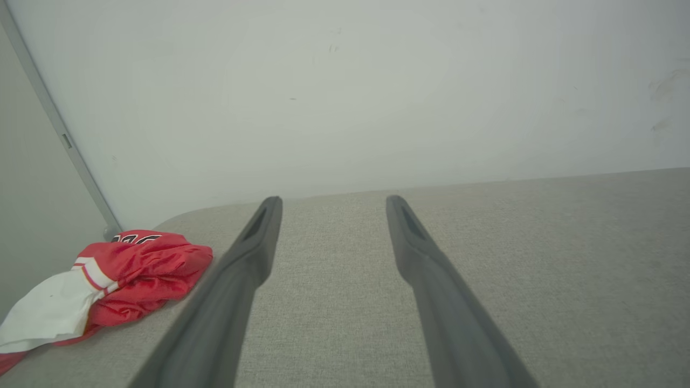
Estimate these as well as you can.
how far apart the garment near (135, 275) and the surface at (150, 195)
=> Straight line: 57.8 centimeters.
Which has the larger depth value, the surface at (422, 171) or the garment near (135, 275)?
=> The surface at (422, 171).
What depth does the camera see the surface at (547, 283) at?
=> Approximately 24.4 centimeters.
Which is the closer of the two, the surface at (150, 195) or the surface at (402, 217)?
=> Pretty sure it's the surface at (402, 217).
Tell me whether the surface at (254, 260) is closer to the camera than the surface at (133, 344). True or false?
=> True.
